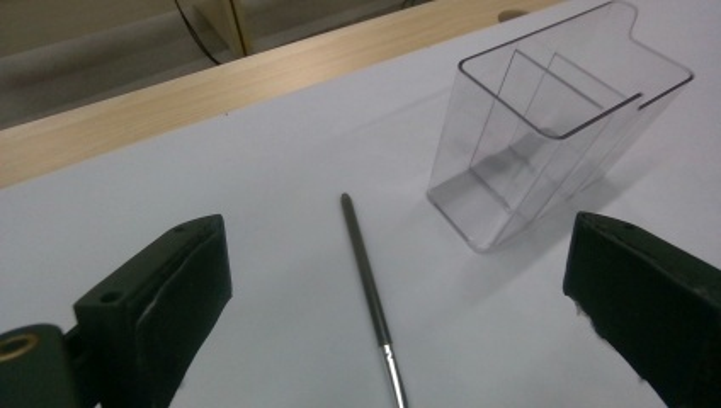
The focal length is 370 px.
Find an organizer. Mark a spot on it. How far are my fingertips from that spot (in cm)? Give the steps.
Where the fingertips would meet: pixel (392, 228), depth ~ 11.4 cm
Organizer: pixel (560, 94), depth ~ 18.5 cm
Forward = object depth - fingertip depth = 18.5 - 11.4 = 7.1 cm
Right of the fingertips ~ 9.1 cm
Down from the fingertips ~ -6.3 cm
Straight-line distance = sqrt(forward**2 + right**2 + down**2) = sqrt(7.1**2 + 9.1**2 + (-6.3)**2) = 13.1 cm
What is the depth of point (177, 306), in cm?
7.0
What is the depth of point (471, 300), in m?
0.212
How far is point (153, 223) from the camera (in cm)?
23.7
